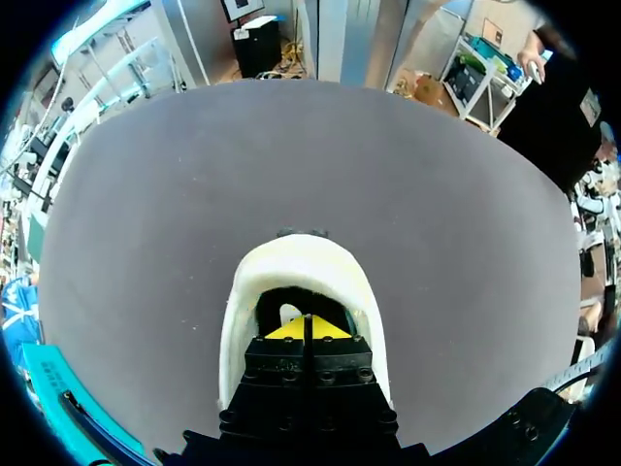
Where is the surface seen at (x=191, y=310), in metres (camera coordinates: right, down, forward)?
(-0.116, 0.072, 0.170)

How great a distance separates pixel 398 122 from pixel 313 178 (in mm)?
161

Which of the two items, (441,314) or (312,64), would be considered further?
(312,64)

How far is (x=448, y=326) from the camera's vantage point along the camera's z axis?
0.160 m

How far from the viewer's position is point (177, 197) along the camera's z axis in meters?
0.208

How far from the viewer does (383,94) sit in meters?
0.261

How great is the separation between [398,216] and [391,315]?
0.099 m

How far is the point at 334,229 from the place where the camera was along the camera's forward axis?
0.193 meters

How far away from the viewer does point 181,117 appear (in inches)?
10.09

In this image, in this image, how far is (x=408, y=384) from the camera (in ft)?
0.474

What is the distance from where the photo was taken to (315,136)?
229 mm

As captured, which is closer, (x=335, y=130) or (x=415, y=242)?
(x=415, y=242)

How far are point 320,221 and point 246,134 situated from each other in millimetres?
154

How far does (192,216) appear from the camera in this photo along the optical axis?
0.200m

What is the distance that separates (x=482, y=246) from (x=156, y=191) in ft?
1.383

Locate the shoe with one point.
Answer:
(299, 260)

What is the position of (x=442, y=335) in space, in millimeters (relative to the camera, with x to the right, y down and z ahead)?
(135, 99, 158)

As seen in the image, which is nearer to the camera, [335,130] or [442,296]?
[442,296]
